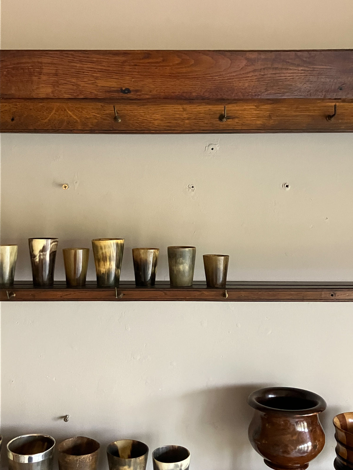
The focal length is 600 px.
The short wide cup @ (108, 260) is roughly 0.06 metres across.
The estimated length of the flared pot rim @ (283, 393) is 0.17 metres.
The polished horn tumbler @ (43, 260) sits 1.26 metres from the camera.
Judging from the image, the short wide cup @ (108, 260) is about 0.10 metres long.
